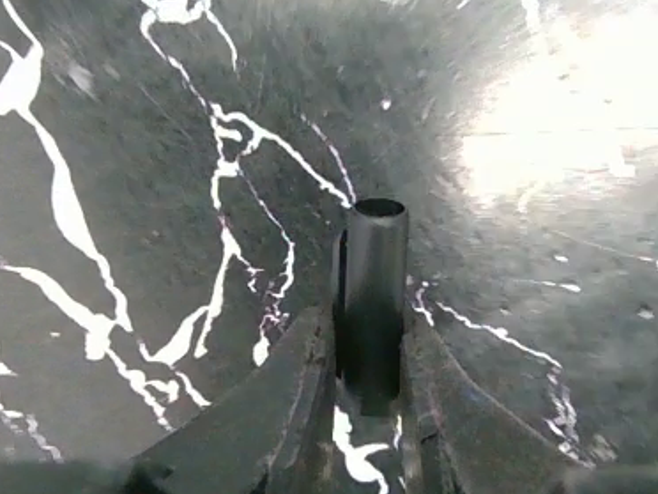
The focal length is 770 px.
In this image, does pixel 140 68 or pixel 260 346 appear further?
pixel 260 346

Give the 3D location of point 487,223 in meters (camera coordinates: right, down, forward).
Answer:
(0.039, -0.006, 0.187)

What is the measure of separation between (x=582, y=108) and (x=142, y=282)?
0.117 meters

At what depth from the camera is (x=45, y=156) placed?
0.189 metres

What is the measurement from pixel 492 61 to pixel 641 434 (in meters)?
0.110

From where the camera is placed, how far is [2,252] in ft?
0.651

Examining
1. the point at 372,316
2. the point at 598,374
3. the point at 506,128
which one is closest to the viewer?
the point at 372,316

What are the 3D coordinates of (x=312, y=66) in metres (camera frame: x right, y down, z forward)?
(-0.004, -0.042, 0.177)

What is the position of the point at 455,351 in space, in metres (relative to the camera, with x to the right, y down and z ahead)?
(0.033, 0.027, 0.199)

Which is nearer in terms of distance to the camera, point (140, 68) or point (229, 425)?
point (229, 425)

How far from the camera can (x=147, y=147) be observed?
18.6 cm

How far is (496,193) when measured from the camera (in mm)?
184

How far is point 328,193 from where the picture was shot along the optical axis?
18.7cm

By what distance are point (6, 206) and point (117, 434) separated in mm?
69

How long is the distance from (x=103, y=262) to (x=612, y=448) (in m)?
0.145

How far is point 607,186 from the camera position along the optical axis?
18.1cm

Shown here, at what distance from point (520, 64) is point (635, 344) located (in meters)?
0.079

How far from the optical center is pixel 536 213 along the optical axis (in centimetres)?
18.5

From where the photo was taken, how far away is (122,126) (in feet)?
0.606

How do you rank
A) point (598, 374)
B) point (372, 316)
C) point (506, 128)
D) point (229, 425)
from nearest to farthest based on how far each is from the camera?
point (229, 425)
point (372, 316)
point (506, 128)
point (598, 374)

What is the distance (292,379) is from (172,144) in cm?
9.7

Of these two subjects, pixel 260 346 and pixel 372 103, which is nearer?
pixel 372 103

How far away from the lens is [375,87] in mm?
177
